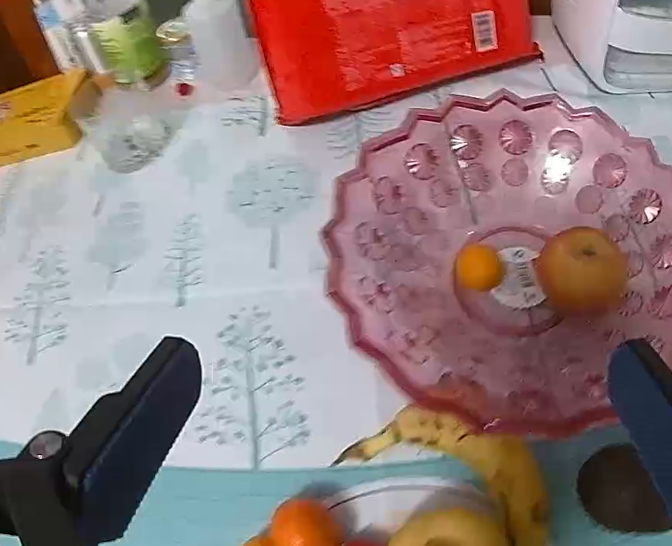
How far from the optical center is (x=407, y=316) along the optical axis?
0.327m

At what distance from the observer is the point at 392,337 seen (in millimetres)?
299

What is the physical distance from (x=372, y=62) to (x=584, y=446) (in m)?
0.373

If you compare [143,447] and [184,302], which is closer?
[143,447]

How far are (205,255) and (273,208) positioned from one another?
0.074 m

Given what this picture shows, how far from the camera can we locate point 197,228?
16.96 inches

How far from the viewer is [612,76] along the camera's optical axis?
1.403 ft

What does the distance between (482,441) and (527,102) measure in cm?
26.8

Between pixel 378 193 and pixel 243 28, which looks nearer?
pixel 378 193

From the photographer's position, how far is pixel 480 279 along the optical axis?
13.27 inches

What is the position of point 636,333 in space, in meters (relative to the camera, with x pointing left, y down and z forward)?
(-0.201, 0.047, 0.284)

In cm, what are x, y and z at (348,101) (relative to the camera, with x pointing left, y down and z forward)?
(-1.0, -16.3, 44.4)

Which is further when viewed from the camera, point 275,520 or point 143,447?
point 275,520

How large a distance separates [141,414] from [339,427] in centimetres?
25.3

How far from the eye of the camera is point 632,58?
39.6cm

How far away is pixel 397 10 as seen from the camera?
1.297ft

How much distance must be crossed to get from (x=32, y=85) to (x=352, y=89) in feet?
1.504

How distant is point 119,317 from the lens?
39.6cm

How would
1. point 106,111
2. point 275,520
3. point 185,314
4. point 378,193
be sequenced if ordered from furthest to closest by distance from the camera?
point 106,111 → point 185,314 → point 378,193 → point 275,520

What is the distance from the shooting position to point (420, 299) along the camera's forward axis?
34.3cm

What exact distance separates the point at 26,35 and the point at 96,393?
0.563 meters

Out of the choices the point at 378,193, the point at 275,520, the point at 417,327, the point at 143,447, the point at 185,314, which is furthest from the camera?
the point at 185,314

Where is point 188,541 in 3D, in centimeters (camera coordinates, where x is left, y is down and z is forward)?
(10.9, 19.3, 29.7)
